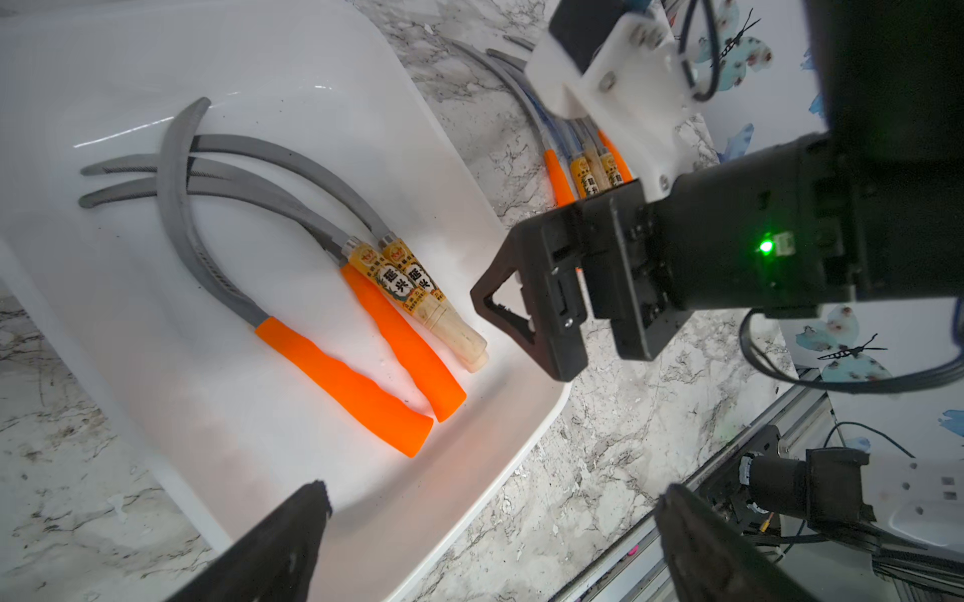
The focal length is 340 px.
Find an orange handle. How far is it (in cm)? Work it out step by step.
Pixel: (383, 415)
Edges: (255, 331), (424, 440)
Size in pixels = √((424 − 255)² + (440 − 331)²) = 201 px
Actual size ≈ 14.5 cm
Distance = focal length × actual size / size in pixels = 340 × 14.5 / 201 = 24.5 cm
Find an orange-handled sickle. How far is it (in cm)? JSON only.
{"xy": [557, 176], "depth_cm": 41.4}
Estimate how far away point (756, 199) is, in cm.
11.2
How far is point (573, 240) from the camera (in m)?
0.14
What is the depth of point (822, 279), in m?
0.10
